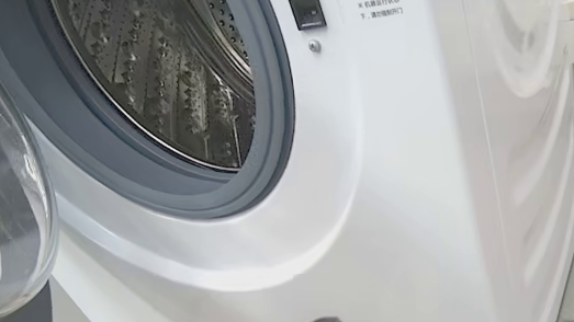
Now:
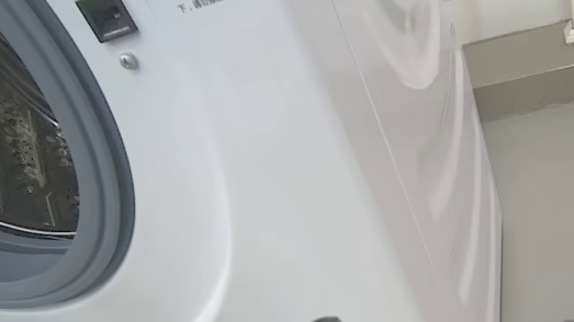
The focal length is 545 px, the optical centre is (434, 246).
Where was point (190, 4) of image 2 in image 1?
[369, 14]
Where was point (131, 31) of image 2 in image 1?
[321, 25]
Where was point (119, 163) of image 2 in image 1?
[286, 119]
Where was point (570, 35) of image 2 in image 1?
out of view
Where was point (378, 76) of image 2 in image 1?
[491, 83]
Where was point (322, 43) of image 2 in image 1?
[454, 53]
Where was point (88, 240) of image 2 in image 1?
[248, 176]
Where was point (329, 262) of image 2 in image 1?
[426, 221]
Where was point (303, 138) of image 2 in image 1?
[427, 121]
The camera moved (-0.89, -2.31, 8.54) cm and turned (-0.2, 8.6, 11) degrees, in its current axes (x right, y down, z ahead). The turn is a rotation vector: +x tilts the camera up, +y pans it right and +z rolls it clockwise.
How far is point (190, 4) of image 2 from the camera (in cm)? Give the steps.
In image 1: (369, 14)
Lens distortion: small
With the camera's turn undone = (369, 14) rotated by (0.2, -8.6, -11) degrees = (239, 29)
Parallax in x = 239 - 190 = 49 px
Pixels from centre = 239 - 434 = -195 px
Depth = (focal length * move right - pixels from centre * move ahead) / parallax = (545 * (-0.89) - (-195) * 8.54) / 49 = (-485.05 - (-1665.3)) / 49 = 1180.25 / 49 = 24.1 cm
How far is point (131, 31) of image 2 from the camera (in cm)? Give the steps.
In image 1: (321, 25)
Lens distortion: too large to triangulate
Depth by eye ≈ 26.0 cm
